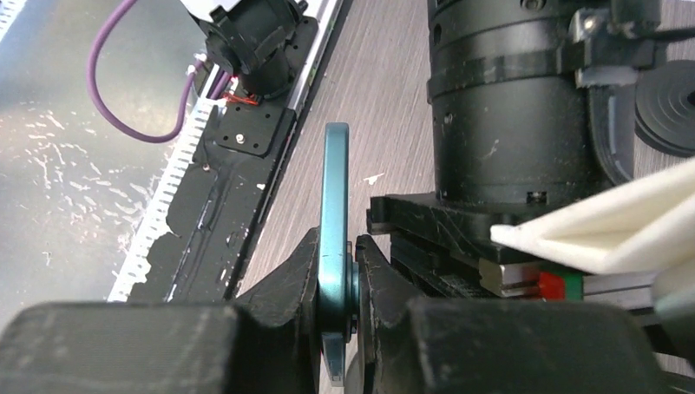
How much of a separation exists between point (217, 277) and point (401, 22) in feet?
1.261

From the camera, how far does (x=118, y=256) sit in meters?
0.427

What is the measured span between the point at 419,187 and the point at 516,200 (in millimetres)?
319

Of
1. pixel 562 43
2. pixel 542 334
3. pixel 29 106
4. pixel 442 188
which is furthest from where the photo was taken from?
pixel 29 106

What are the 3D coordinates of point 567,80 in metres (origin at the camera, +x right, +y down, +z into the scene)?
(0.056, -0.030, 0.094)

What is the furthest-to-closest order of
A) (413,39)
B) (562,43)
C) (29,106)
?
(29,106)
(413,39)
(562,43)

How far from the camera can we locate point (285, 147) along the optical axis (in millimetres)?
450

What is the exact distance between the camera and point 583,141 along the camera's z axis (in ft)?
0.314

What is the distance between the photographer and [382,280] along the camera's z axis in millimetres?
94

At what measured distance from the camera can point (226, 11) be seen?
32.1 centimetres

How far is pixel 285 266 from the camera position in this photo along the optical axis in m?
0.105

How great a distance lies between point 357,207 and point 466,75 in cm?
31.7

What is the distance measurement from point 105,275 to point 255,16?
1.077 ft

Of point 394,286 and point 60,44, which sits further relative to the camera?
point 60,44

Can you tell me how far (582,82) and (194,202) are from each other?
418 millimetres

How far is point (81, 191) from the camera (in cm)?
45.7

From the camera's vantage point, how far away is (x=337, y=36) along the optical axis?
0.489 metres

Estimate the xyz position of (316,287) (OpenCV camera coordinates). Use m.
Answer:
(-0.008, 0.023, 0.095)

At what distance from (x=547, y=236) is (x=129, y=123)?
52.9 cm

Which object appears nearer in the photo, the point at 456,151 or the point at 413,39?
the point at 456,151

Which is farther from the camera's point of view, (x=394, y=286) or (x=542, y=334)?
(x=394, y=286)

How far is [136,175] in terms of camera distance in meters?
0.455

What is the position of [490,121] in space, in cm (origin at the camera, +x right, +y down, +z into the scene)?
(3.9, -2.0, 10.1)
